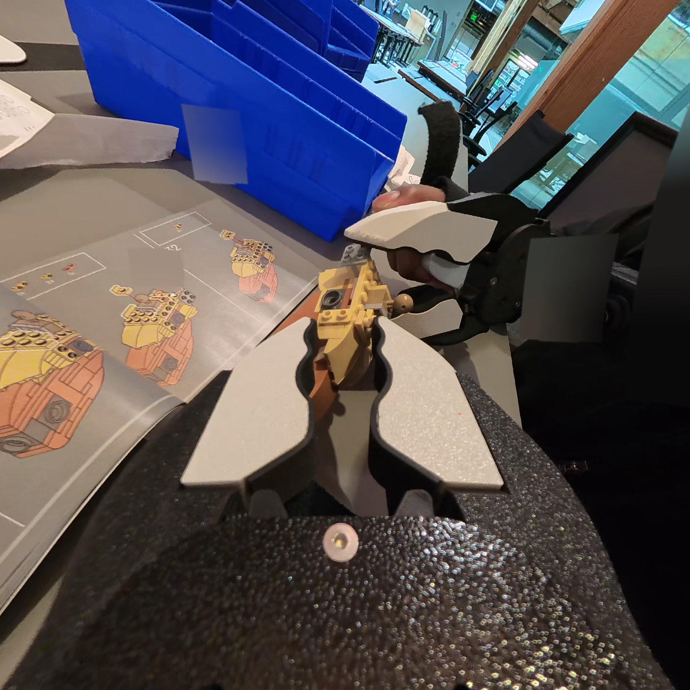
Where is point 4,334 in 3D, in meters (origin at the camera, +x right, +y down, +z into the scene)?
(-0.134, -0.004, 0.114)

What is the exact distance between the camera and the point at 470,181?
107.1 cm

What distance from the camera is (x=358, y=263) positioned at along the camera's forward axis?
0.513 feet

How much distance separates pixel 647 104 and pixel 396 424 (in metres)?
5.769

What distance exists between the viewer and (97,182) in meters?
0.228

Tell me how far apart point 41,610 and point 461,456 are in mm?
157

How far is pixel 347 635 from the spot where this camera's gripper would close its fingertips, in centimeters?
11.5

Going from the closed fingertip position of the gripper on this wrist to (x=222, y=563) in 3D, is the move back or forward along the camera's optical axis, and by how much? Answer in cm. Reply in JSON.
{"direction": "back", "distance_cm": 9.7}

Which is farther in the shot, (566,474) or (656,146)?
(656,146)

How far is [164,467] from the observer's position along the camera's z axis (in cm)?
6.4

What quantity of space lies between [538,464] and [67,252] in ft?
0.856

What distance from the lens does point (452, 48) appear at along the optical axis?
4.785m

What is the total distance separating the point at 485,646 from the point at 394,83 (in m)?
2.489

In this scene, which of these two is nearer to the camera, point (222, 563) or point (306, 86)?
point (222, 563)

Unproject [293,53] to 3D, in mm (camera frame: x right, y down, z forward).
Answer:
(-65, -367, 364)

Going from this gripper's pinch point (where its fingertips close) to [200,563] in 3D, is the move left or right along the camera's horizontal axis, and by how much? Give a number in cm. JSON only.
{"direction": "left", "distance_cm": 2.3}

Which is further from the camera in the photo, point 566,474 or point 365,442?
point 566,474

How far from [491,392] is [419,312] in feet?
0.511

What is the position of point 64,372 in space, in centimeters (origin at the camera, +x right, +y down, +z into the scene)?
(-11.1, 1.1, 11.5)

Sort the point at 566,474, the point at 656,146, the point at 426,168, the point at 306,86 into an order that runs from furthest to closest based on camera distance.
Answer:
1. the point at 656,146
2. the point at 306,86
3. the point at 566,474
4. the point at 426,168

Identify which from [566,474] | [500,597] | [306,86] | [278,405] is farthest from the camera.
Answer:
[306,86]

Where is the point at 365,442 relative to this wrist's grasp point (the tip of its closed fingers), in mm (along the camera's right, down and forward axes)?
(15, 78, 55)

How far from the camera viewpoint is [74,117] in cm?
20.6

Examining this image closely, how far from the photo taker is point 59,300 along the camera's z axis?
162 millimetres

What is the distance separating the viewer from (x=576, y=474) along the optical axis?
8.87 inches

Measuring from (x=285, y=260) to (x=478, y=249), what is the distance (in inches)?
6.47

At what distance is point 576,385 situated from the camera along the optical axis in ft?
0.838
